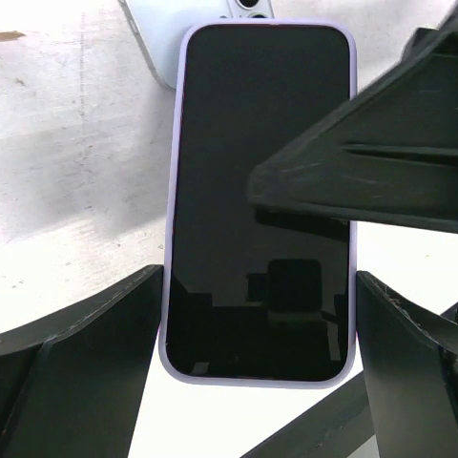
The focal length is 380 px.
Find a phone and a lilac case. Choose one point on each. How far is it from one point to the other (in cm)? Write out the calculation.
Phone: at (258, 309), depth ≈ 13.7 cm
Lilac case: at (198, 381), depth ≈ 13.7 cm
Gap across the image ≈ 3.4 cm
Depth gap = 13.7 − 13.7 = 0.0 cm
Straight-line distance = √(gap across the image² + depth gap²) = √(3.4² + 0.0²) = 3.4 cm
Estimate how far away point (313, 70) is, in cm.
14.9
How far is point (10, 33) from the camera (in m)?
0.144
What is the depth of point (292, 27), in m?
0.155
